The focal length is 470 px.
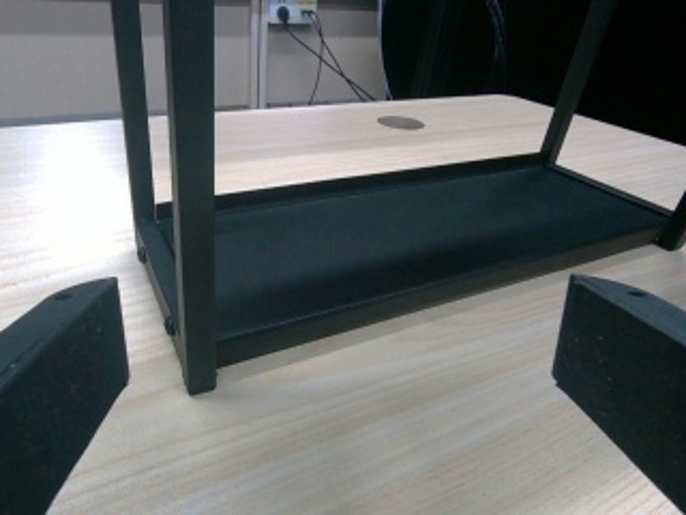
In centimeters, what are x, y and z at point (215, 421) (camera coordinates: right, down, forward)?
(-3.2, 4.1, 11.5)

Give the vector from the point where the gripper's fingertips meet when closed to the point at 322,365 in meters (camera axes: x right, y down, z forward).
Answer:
(-0.006, 0.024, 0.023)

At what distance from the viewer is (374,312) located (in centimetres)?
15.2

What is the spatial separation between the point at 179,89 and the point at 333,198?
0.134 meters

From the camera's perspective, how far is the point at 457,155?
0.325 metres

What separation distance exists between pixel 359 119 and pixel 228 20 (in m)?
1.030

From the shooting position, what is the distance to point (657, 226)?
0.731 feet

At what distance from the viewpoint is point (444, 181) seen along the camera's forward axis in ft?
0.812

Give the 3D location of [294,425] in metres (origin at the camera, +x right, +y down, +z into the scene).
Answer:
(-0.012, 0.043, 0.117)

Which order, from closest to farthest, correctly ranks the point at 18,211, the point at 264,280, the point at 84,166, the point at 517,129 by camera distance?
1. the point at 264,280
2. the point at 18,211
3. the point at 84,166
4. the point at 517,129

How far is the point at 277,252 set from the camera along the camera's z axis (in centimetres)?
17.1

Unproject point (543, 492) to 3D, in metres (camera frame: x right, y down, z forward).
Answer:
(0.045, 0.054, 0.110)

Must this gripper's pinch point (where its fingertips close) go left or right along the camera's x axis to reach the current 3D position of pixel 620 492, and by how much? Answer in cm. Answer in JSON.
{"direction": "right", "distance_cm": 6.4}

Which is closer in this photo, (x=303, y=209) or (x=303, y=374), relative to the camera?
(x=303, y=374)

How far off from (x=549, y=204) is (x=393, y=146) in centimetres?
12.4

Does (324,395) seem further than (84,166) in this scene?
No

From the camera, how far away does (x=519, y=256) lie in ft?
0.616

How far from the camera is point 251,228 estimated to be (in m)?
0.184

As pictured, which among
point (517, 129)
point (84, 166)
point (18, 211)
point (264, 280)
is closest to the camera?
point (264, 280)

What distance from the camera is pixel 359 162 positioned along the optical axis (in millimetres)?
295

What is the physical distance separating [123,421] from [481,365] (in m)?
0.102

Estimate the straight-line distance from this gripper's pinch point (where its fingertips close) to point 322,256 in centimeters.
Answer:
6.0

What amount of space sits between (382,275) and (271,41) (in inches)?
51.31

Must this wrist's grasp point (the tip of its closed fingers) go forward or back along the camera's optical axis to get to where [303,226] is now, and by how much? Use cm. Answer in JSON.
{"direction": "forward", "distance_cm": 7.6}

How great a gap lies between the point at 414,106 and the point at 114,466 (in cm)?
40.4

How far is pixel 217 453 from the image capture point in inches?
4.23

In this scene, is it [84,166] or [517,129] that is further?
[517,129]
